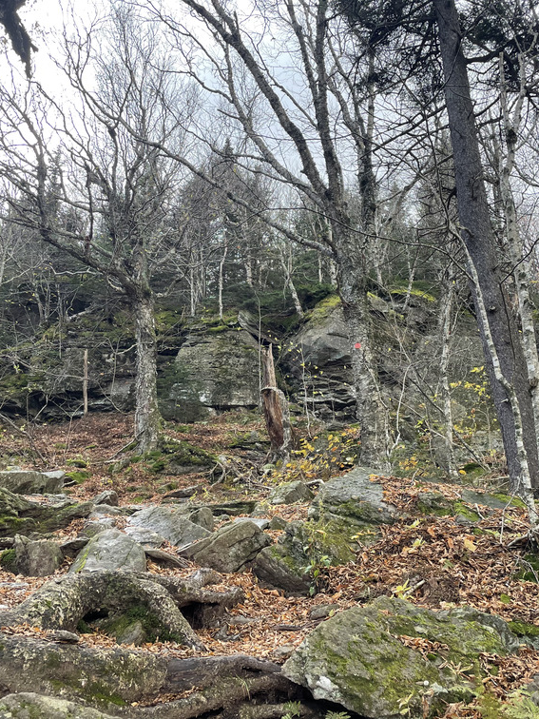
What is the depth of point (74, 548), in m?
6.61
